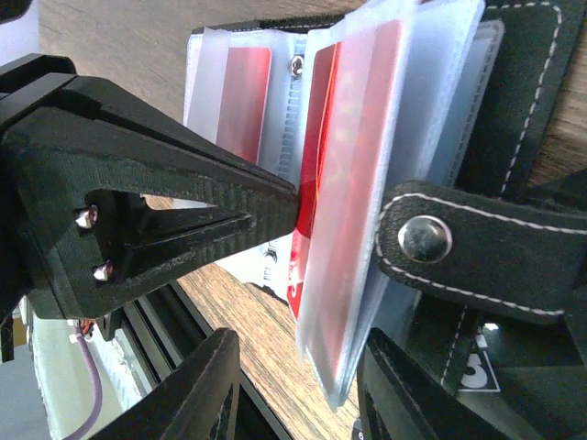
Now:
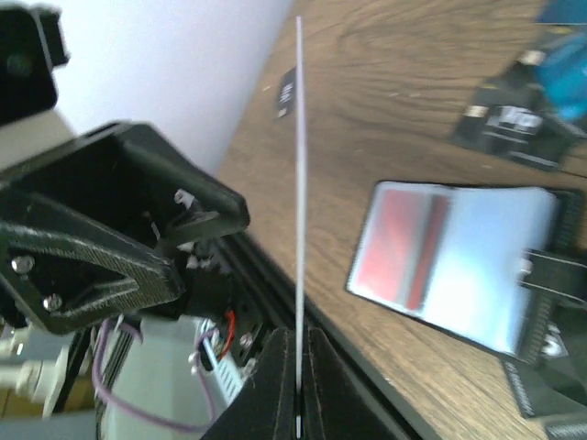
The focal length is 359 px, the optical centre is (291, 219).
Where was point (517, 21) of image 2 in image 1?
out of view
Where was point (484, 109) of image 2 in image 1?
out of view
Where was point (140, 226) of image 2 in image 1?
out of view
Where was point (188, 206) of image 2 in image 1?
out of view
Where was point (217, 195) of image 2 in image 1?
moved
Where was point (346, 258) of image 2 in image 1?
hidden
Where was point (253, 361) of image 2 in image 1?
[119, 333]
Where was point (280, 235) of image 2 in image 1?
hidden
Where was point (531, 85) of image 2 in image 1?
out of view
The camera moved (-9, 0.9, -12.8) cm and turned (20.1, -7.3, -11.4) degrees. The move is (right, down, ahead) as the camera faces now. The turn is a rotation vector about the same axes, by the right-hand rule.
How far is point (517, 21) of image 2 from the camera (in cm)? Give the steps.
Same point in image 1: out of view, so can't triangulate
Estimated depth ≈ 26.2 cm
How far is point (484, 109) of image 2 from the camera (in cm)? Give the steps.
Same point in image 1: out of view, so can't triangulate
Estimated depth ≈ 26.2 cm
